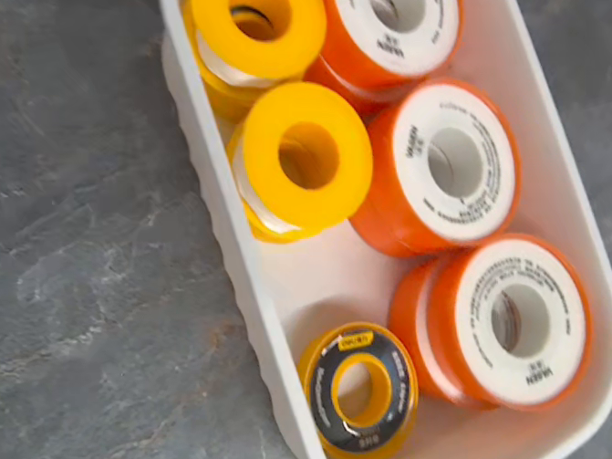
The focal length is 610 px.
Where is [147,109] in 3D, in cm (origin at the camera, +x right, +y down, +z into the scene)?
(-7.1, -5.0, 27.4)

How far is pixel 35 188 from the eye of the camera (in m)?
0.251

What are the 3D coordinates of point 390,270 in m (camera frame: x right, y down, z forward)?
(0.042, 0.019, 0.303)

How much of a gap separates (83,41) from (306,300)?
14.6 cm

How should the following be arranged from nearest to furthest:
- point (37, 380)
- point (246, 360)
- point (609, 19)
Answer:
point (37, 380) → point (246, 360) → point (609, 19)

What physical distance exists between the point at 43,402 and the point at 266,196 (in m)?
0.114

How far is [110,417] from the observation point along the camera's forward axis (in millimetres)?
248

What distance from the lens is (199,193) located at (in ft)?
0.908

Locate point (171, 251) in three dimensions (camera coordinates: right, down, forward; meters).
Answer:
(-0.058, 0.009, 0.268)

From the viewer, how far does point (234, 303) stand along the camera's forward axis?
0.900ft

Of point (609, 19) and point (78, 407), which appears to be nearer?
point (78, 407)

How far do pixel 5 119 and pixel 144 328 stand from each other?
0.098 metres

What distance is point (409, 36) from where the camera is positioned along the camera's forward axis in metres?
0.272

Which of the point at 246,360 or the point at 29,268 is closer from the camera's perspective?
the point at 29,268

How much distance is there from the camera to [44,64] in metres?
0.259

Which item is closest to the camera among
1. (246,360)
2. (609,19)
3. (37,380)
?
(37,380)

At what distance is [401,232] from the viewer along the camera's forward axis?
0.887 ft

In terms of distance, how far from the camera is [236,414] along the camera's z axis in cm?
26.7

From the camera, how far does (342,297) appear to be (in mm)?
291

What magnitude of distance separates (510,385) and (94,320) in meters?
0.175

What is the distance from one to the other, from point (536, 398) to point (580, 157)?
0.168 meters
